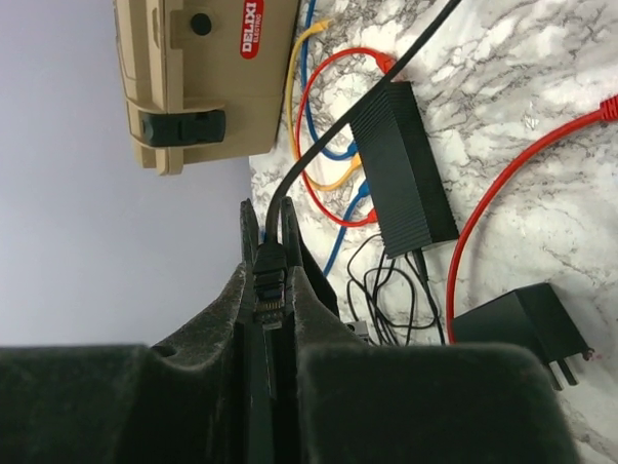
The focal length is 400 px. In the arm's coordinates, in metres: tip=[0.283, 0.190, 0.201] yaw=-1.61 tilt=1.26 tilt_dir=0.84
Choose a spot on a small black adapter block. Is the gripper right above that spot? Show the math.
Small black adapter block: pixel (528, 317)
Where the gripper would land: (600, 223)
Gap right in the picture ≈ -0.015 m
Gap up in the picture ≈ -0.057 m
Picture right, in the arm's axes = (cos(yaw), sin(yaw)) = (cos(-1.61), sin(-1.61)) = (-0.039, -0.999)
Picture up, in the arm's axes = (-sin(yaw), cos(yaw)) = (0.999, -0.039)
Move = gap right * picture right + gap up * picture up = -0.015 * (-0.039, -0.999) + (-0.057) * (0.999, -0.039) = (-0.056, 0.017) m
Goal = tip + move = (0.283, 0.190) + (-0.056, 0.017) = (0.227, 0.207) m
Length of the move = sqrt((-0.056)^2 + 0.017^2) = 0.059 m
Lined up (within 0.02 m)? 0.059 >= 0.02, so no
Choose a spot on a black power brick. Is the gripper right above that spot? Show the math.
Black power brick: pixel (407, 192)
Where the gripper would land: (600, 223)
Gap right in the picture ≈ -0.131 m
Gap up in the picture ≈ 0.002 m
Picture right, in the arm's axes = (cos(yaw), sin(yaw)) = (cos(-1.61), sin(-1.61)) = (-0.039, -0.999)
Picture up, in the arm's axes = (-sin(yaw), cos(yaw)) = (0.999, -0.039)
Move = gap right * picture right + gap up * picture up = -0.131 * (-0.039, -0.999) + 0.002 * (0.999, -0.039) = (0.007, 0.131) m
Goal = tip + move = (0.283, 0.190) + (0.007, 0.131) = (0.290, 0.321) m
Length of the move = sqrt(0.007^2 + 0.131^2) = 0.131 m
Lined up (within 0.02 m)? 0.131 >= 0.02, so no
